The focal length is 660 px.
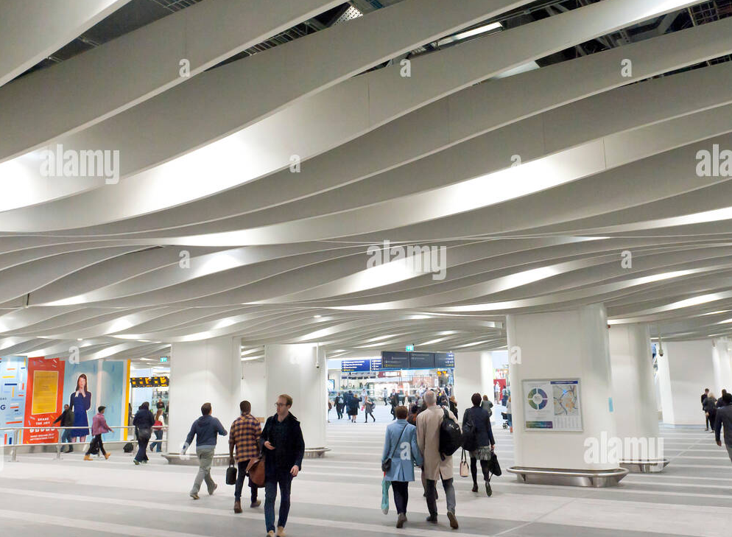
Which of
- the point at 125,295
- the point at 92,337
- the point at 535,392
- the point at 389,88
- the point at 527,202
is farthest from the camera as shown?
the point at 92,337

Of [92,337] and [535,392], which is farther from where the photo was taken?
[92,337]

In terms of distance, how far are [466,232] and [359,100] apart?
11.8 feet

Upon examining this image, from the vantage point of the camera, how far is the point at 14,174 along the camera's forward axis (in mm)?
7236

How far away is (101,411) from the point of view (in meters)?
23.0

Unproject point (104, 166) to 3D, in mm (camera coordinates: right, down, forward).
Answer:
(-2419, -947, 6316)

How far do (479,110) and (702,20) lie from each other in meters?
2.08

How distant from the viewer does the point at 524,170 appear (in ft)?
24.7

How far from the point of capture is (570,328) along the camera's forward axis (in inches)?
599

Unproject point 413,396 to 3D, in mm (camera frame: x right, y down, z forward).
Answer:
(3600, 9655, 48961)

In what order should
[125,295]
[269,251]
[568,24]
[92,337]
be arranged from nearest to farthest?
[568,24] → [269,251] → [125,295] → [92,337]

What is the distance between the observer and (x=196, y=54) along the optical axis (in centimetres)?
458

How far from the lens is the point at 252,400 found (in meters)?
38.2

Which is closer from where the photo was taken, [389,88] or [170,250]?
[389,88]

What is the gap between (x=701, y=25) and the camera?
4.76m

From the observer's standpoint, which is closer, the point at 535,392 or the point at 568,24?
the point at 568,24

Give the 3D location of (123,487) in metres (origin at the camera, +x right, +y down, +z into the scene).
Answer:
(-5.53, 5.01, 15.19)

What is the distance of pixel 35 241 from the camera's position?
8958 millimetres

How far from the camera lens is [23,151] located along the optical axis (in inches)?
223

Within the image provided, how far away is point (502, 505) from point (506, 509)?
0.44 m

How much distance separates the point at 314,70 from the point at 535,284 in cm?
974

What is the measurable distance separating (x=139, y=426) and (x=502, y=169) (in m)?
18.1

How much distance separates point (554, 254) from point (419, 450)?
12.7 feet
